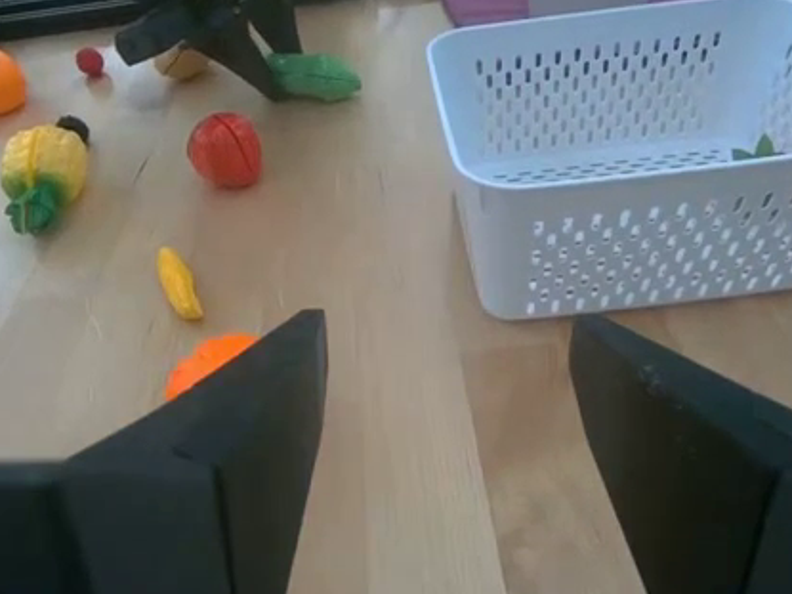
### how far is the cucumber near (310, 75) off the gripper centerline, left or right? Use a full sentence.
The lateral offset of the cucumber near (310, 75) from the gripper fingertips is 71 millimetres to the left.

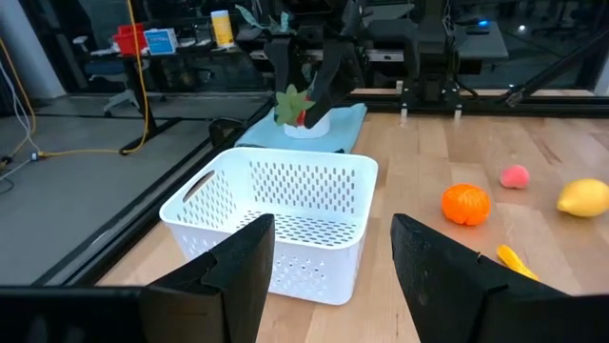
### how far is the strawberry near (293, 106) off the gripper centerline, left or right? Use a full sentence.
The lateral offset of the strawberry near (293, 106) from the gripper fingertips is 24 millimetres to the left.

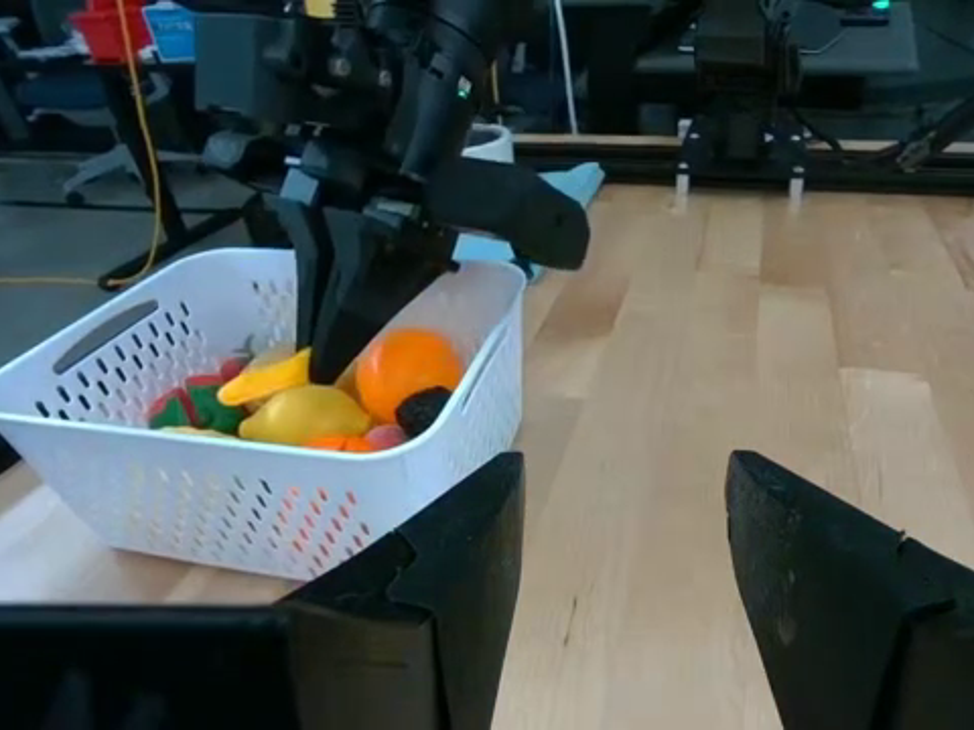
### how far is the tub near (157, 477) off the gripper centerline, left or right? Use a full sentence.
The lateral offset of the tub near (157, 477) from the gripper fingertips is 161 millimetres to the left.

